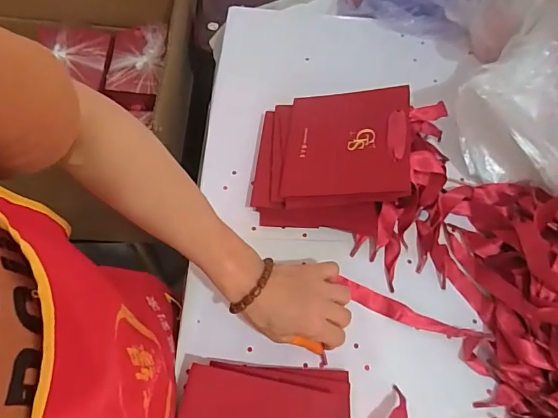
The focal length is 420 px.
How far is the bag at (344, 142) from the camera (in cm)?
47.6
